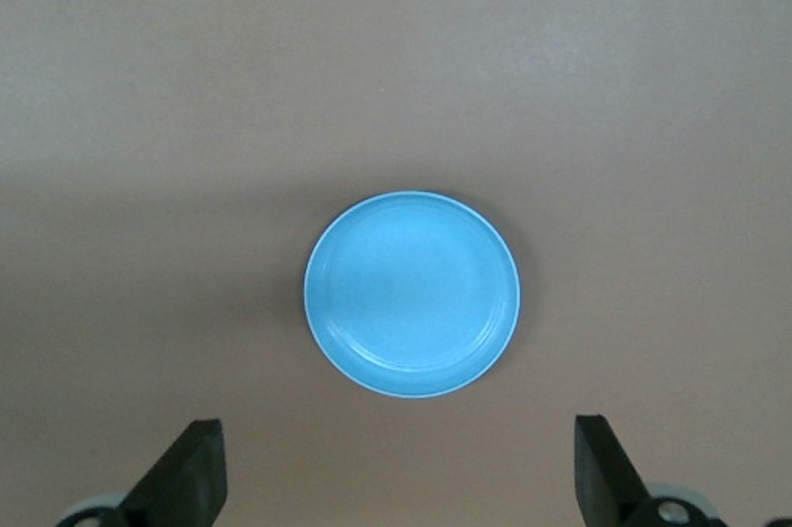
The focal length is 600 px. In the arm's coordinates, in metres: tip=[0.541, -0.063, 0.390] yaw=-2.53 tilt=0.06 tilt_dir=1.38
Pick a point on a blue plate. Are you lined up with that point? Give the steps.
Blue plate: pixel (411, 286)
Spot straight below the gripper: (443, 207)
Error right in the image ≈ -0.032 m
Error up in the image ≈ -0.077 m
Image right, in the arm's axes = (cos(yaw), sin(yaw)) = (cos(-2.53), sin(-2.53)) = (-0.819, -0.574)
Image up, in the arm's axes = (-sin(yaw), cos(yaw)) = (0.574, -0.819)
Move = error right × image right + error up × image up = -0.032 × (-0.819, -0.574) + (-0.077) × (0.574, -0.819) = (-0.018, 0.081) m
New position = tip + move = (0.541, -0.063) + (-0.018, 0.081) = (0.523, 0.018) m
Length of the move = √((-0.018)² + 0.081²) = 0.083 m
Lined up (within 0.02 m)? 0.083 ≥ 0.02, so no
